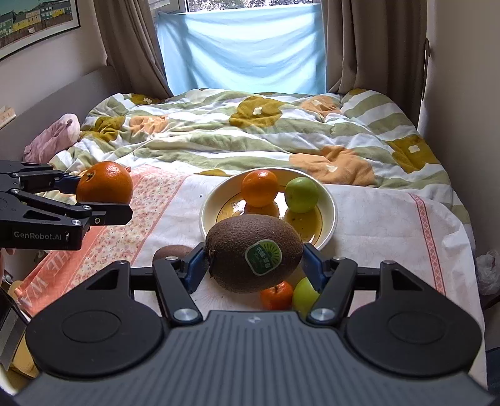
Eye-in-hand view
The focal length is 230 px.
Query: How wide is the brown kiwi at pixel (x=254, y=252), for grasping purposes? Tell me briefly.
Result: I'd estimate 51 mm.
Query: Which of the mandarin at pixel (x=277, y=295) and the brown kiwi at pixel (x=254, y=252) is at the greater distance from the camera? Tell me briefly.
Result: The farther one is the mandarin.
